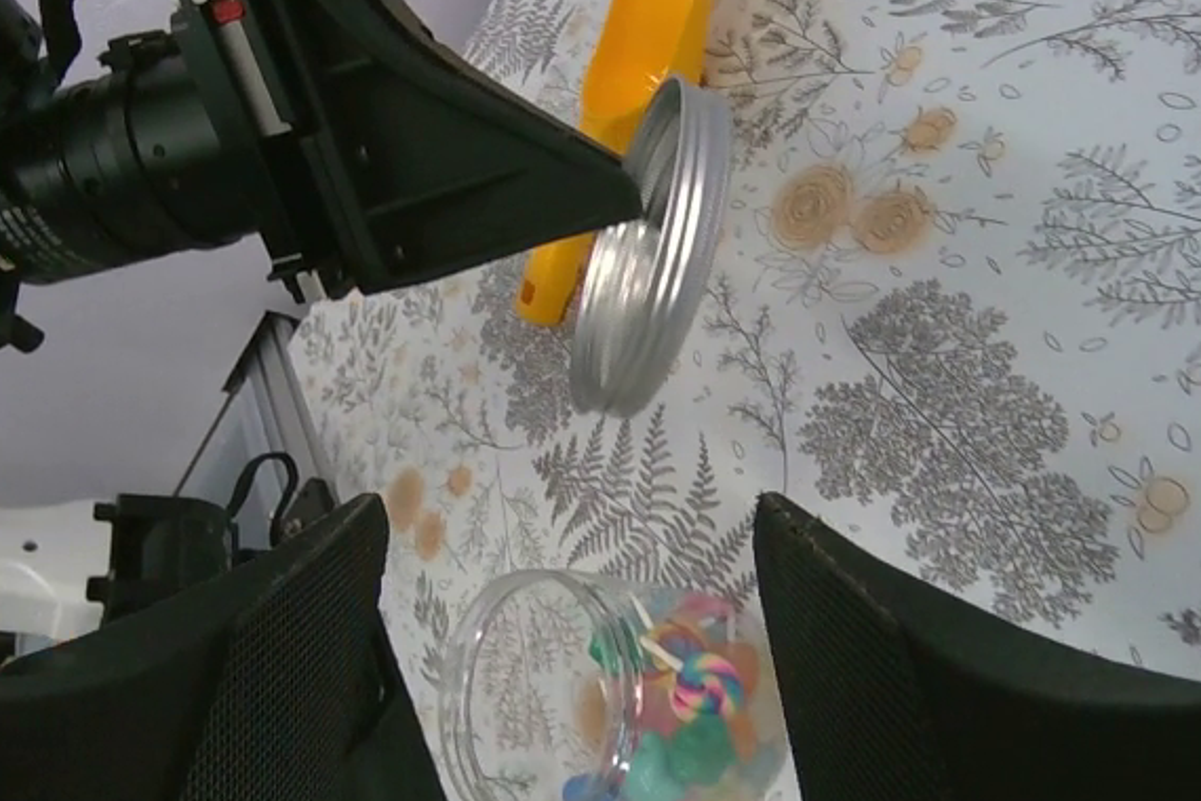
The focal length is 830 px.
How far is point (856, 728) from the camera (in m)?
0.094
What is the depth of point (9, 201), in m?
0.243
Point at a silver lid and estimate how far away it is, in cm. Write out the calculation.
Pixel: (633, 336)
Opposite edges: (599, 410), (711, 94)
Apparent span = sqrt((711 - 599)**2 + (410 - 94)**2) = 335 px
Actual span ~ 7.8 cm
Distance = focal length * actual span / apparent span = 830 * 7.8 / 335 = 19.3 cm
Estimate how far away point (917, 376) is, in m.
0.304
